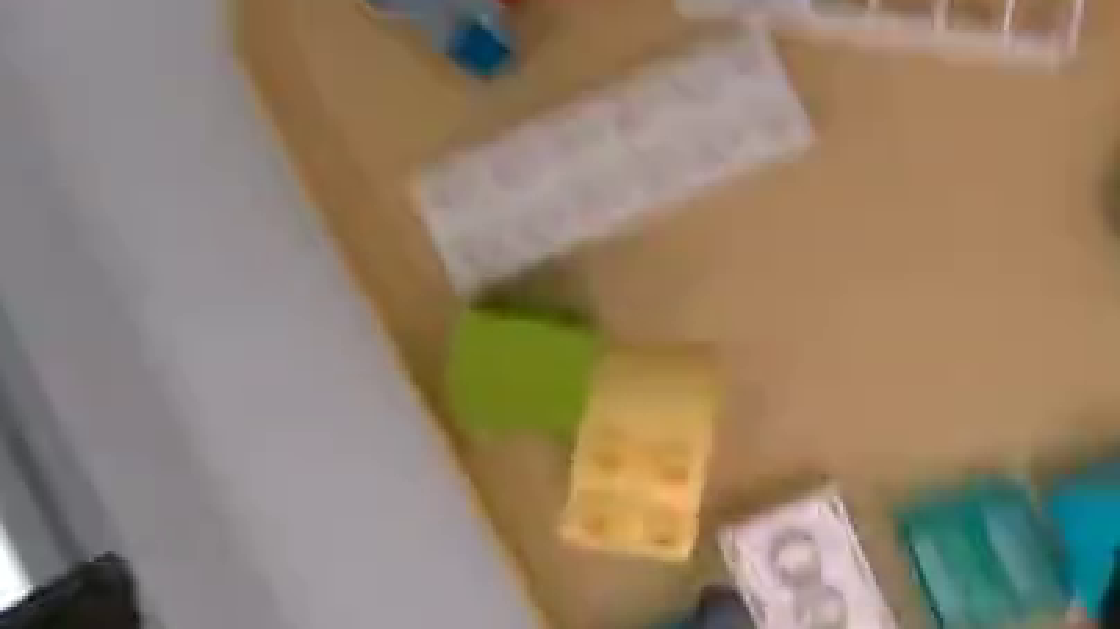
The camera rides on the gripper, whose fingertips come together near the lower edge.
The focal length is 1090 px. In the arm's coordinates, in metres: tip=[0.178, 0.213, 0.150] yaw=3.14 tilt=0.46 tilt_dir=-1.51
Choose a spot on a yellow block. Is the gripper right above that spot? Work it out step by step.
Yellow block: at (644, 441)
Going straight down, the gripper lands at: (648, 349)
Offset right in the image ≈ -0.001 m
Offset up in the image ≈ -0.022 m
Image right, in the arm's axes = (cos(yaw), sin(yaw)) = (cos(3.14), sin(3.14)) = (-1.000, 0.002)
Image up, in the arm's axes = (-sin(yaw), cos(yaw)) = (-0.002, -1.000)
Move = offset right × image right + offset up × image up = -0.001 × (-1.000, 0.002) + (-0.022) × (-0.002, -1.000) = (0.001, 0.022) m
Target = tip + move = (0.178, 0.213) + (0.001, 0.022) = (0.179, 0.235) m
Length of the move = √(0.001² + 0.022²) = 0.022 m
Lined up (within 0.02 m)? 0.022 ≥ 0.02, so no
